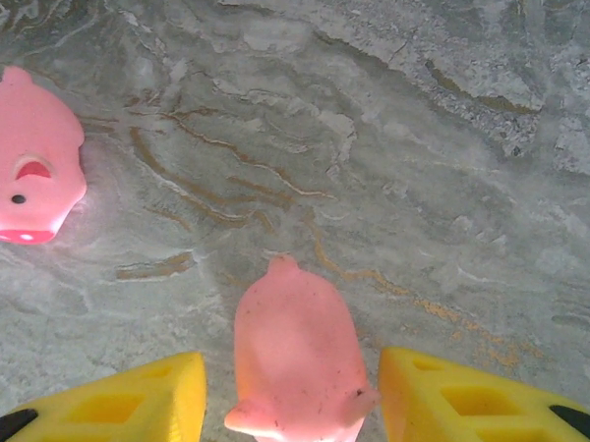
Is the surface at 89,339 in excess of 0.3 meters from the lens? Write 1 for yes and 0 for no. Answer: 0
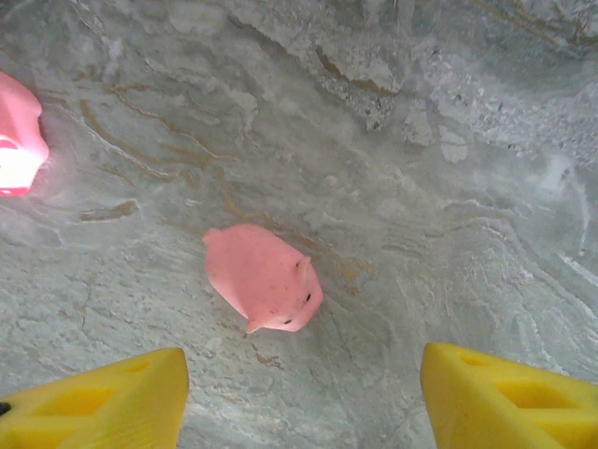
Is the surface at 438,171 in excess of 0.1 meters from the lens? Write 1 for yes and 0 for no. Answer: 1
